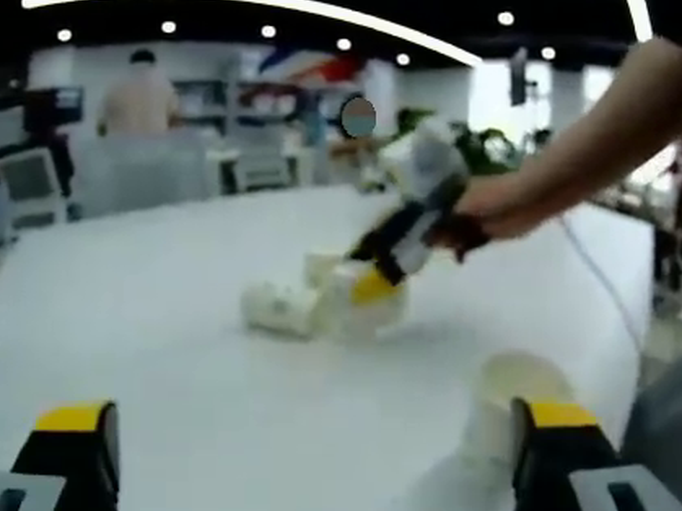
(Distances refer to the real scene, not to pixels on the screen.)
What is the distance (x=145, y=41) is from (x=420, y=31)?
13.368 ft

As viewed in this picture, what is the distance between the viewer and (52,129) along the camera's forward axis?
190.9cm

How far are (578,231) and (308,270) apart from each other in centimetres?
103.1

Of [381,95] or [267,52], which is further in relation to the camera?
[381,95]

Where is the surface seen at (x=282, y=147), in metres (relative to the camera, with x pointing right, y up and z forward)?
(-0.526, 0.999, 3.061)

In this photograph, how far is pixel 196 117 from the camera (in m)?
4.469

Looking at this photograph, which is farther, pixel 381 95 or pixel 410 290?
pixel 381 95

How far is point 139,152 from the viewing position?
37.18 inches

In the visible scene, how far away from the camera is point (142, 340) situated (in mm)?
362

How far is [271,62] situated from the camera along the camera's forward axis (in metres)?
4.902

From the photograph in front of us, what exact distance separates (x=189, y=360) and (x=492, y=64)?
6.193 metres

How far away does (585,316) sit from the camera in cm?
46.7

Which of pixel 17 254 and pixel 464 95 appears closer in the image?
pixel 17 254

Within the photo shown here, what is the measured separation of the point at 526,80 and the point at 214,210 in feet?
6.358

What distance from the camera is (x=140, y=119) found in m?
1.920

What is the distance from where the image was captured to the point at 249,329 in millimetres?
413

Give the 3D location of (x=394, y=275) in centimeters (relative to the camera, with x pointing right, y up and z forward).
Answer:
(5.5, -2.1, 35.2)
